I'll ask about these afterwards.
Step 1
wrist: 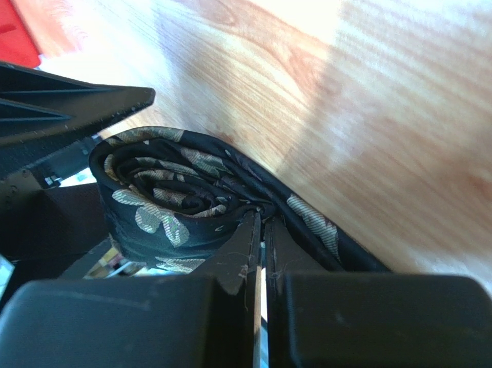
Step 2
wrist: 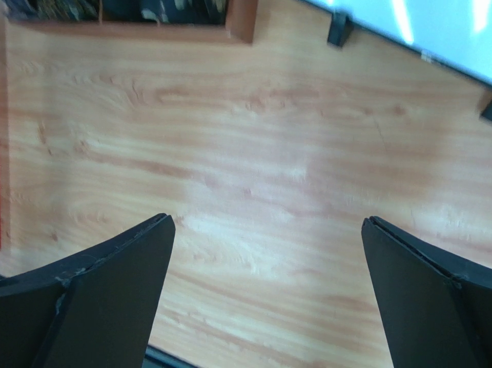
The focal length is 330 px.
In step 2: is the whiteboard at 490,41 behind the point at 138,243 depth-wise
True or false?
true
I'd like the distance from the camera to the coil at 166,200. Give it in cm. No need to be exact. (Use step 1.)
Roughly 15 cm.
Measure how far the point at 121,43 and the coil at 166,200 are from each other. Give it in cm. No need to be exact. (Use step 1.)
It comes to 10 cm.
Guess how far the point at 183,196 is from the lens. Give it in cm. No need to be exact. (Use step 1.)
Close to 15 cm.
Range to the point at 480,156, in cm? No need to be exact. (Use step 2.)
Estimated at 28 cm.
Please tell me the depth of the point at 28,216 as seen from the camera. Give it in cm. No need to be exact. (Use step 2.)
59 cm.
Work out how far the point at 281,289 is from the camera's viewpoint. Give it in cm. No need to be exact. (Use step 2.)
38 cm.
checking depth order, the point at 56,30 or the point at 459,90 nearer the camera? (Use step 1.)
the point at 459,90
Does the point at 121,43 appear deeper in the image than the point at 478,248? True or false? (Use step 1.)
true
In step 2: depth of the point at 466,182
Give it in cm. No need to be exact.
Roughly 28 cm.
